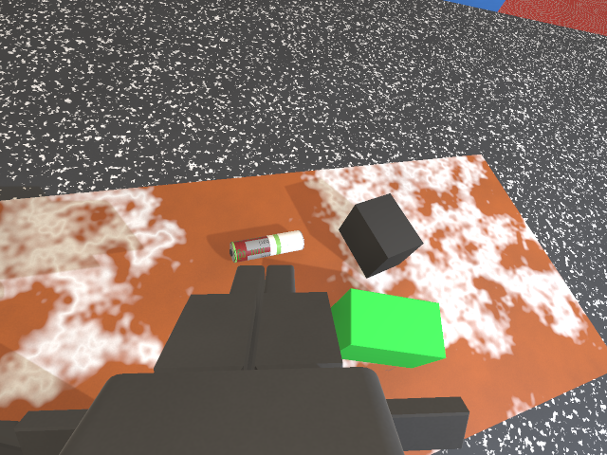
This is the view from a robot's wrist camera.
please estimate depth for the battery at (266, 245)
Report lengths in m. 0.235
Which of these is closer to the viewer: the block at (388, 329) or the spot at pixel (439, 361)? block at (388, 329)
Give me the depth of the spot at pixel (115, 167). Report lengths in m. 0.253
Does the camera see the spot at pixel (422, 106) at a greater distance than the spot at pixel (121, 162)? Write 1 for yes and 0 for no. 1
How far does the camera sit from the spot at pixel (81, 231) in m? 0.224
distance camera the spot at pixel (161, 245)
Report lengths in m. 0.232
I'd like the distance from the camera to the spot at pixel (112, 221). Report lengths in m. 0.232
